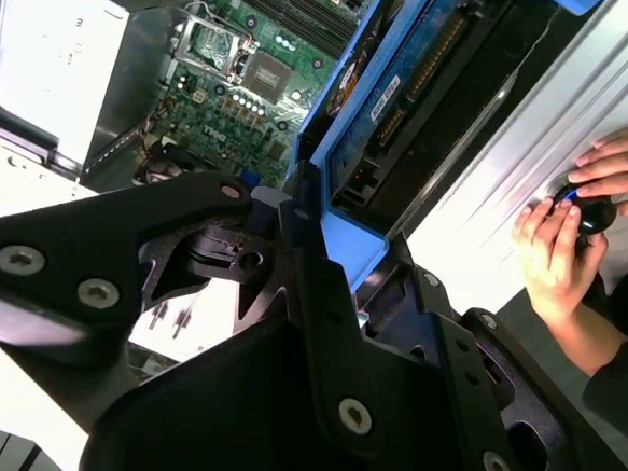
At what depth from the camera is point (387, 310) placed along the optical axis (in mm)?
128

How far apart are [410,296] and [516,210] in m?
0.465

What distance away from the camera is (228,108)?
45.2cm

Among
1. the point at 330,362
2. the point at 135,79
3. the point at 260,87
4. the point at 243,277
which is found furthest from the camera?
the point at 260,87

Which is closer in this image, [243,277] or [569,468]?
[569,468]

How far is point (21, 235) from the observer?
0.069 metres

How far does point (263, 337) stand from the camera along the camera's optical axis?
0.265ft

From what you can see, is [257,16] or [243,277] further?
[257,16]

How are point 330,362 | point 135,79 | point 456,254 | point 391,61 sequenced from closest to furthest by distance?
point 330,362
point 391,61
point 135,79
point 456,254

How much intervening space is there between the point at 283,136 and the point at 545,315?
1.337 ft

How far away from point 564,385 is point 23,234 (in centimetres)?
217.8

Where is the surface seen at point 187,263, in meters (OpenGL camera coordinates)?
(-0.031, -0.007, -0.104)

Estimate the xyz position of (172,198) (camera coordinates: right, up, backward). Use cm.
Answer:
(-3.2, 0.8, -9.6)

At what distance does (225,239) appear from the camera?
0.106m

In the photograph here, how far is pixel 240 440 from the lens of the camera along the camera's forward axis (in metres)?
0.062

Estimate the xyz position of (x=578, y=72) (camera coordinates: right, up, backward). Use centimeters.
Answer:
(27.6, 17.0, -43.9)

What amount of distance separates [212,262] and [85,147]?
0.291 meters

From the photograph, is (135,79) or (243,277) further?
(135,79)

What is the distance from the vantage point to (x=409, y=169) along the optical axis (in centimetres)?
12.9

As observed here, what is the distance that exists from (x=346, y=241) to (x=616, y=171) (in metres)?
0.451

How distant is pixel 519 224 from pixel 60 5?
1.659 ft

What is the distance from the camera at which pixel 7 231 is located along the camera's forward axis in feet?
0.225

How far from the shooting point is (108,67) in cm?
30.6
